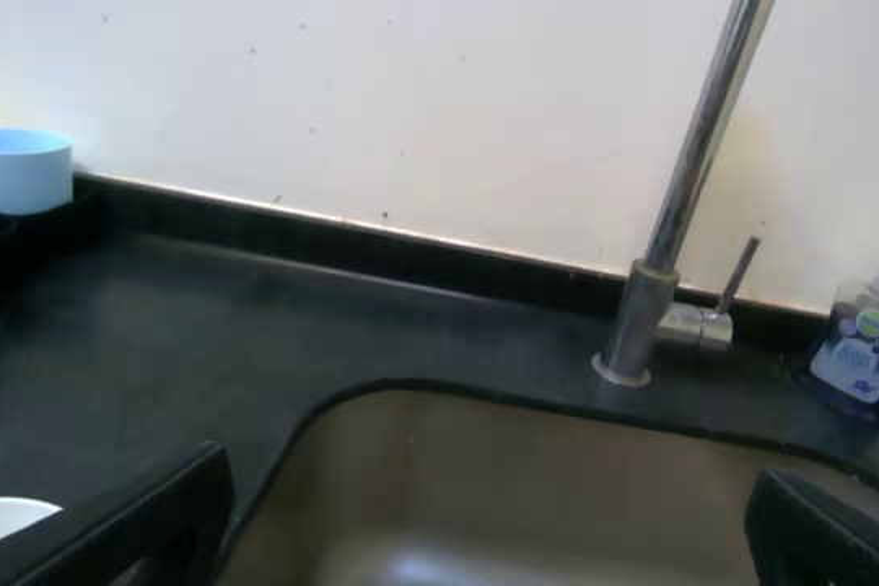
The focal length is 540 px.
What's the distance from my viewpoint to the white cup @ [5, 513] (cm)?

23.7 centimeters

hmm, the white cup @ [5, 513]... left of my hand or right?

left

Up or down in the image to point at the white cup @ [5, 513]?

down

